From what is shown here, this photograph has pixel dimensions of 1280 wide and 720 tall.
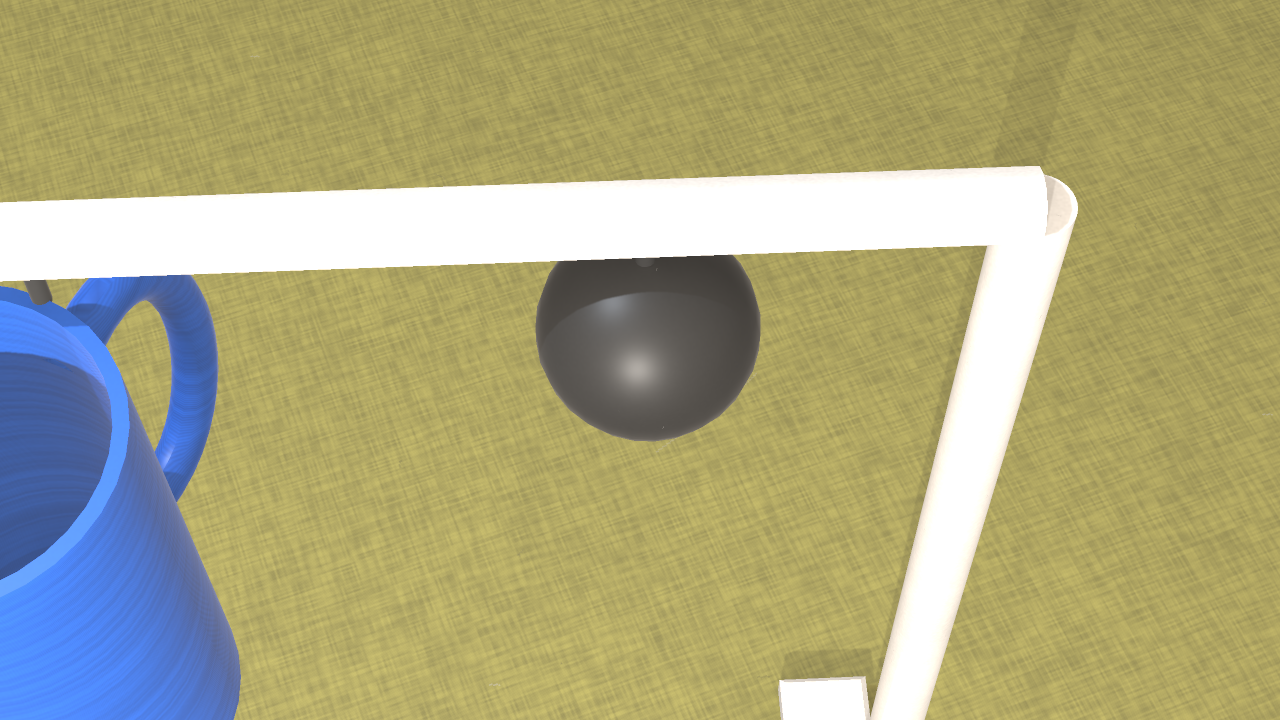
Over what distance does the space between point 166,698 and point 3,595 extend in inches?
2.91

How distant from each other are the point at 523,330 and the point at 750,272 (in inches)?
3.71

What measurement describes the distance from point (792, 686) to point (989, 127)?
0.277 m

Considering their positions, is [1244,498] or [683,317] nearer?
[683,317]

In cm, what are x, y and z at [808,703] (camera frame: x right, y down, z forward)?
(5.8, 11.8, 72.3)

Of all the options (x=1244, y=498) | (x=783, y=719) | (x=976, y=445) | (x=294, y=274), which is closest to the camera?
(x=976, y=445)

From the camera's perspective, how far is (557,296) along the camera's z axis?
15.24 inches

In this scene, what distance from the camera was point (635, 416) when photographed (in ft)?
1.264

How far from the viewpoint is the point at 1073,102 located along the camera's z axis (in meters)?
0.888

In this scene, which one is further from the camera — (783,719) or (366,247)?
(783,719)

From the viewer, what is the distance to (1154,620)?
29.73 inches

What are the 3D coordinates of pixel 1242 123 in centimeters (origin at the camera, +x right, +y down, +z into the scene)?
(25.3, -9.9, 88.3)

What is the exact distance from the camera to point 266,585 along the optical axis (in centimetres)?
76.0

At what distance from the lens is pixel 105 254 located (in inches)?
14.25

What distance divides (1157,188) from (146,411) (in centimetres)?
41.6

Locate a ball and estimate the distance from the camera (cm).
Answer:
[648,341], 37.8 cm

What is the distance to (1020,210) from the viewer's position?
367mm

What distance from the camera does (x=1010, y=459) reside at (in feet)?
2.597
